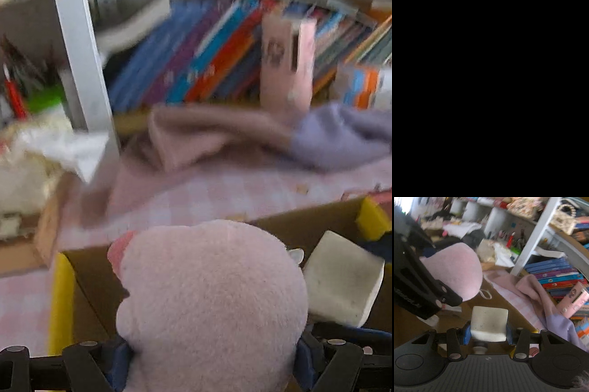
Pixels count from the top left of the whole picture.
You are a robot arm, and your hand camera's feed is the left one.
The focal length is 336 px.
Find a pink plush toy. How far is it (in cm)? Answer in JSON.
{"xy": [213, 309], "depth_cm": 9.6}
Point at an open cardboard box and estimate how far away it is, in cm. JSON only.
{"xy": [87, 276], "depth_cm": 23.6}
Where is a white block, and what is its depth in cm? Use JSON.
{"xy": [341, 284], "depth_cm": 17.4}
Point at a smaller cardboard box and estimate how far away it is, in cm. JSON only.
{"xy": [5, 242], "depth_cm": 32.9}
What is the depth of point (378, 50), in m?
0.49
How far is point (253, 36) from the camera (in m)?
0.46
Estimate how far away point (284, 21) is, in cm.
38.9
